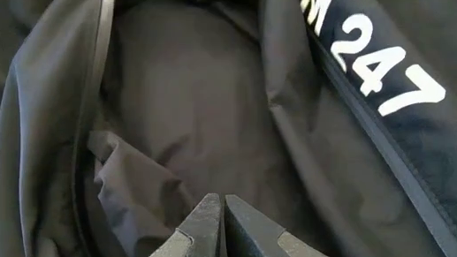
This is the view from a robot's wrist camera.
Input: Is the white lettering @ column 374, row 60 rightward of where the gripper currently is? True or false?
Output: True
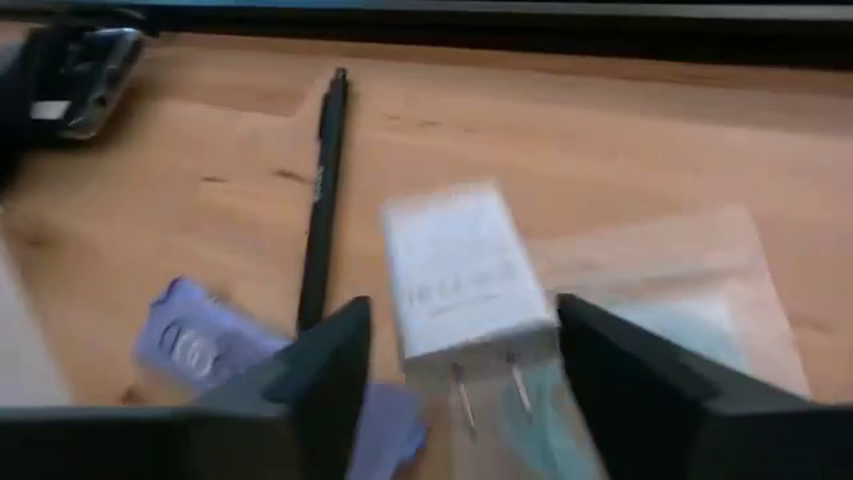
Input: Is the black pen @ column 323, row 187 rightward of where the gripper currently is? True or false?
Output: False
